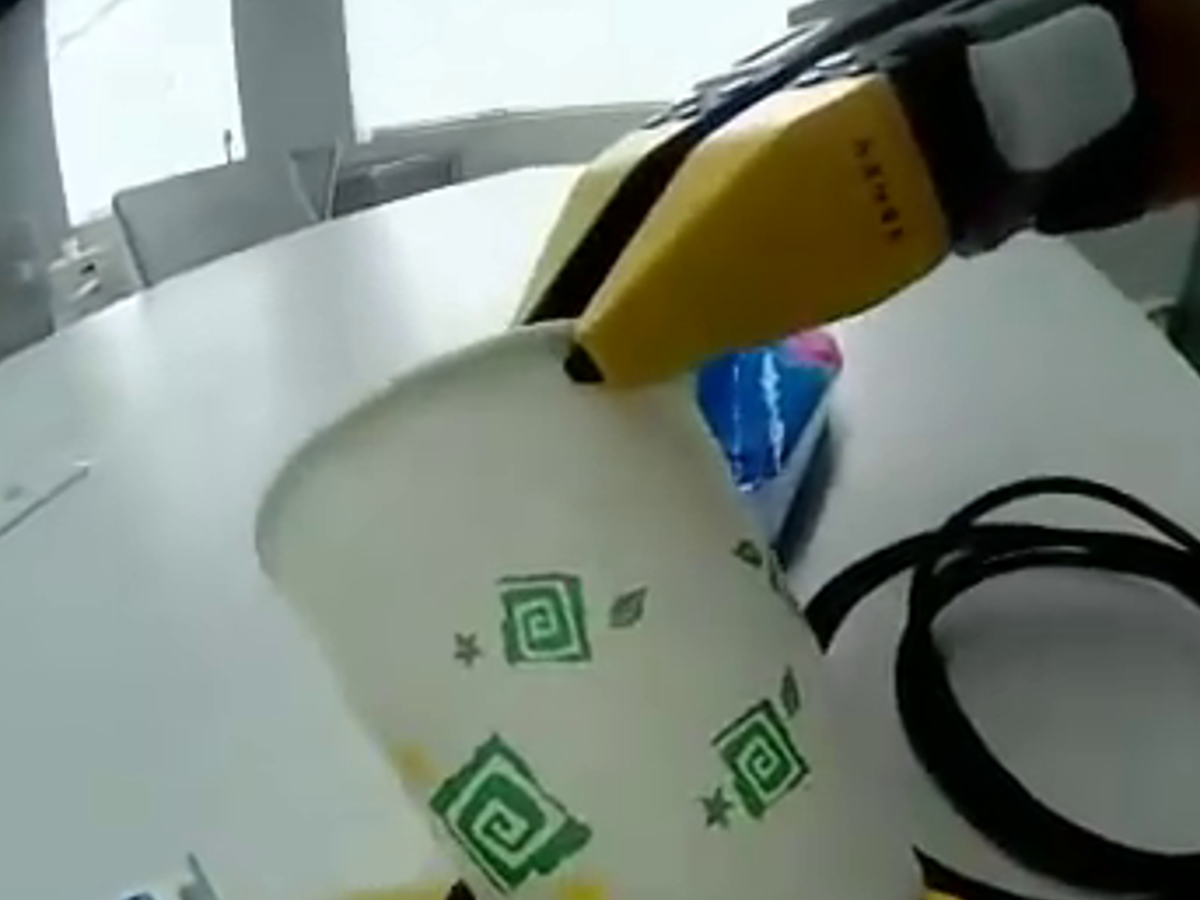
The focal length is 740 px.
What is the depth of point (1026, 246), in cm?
65.3
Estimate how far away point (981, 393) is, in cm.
32.2
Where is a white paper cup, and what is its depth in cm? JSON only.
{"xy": [530, 579], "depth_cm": 7.9}
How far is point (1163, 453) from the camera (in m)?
0.270
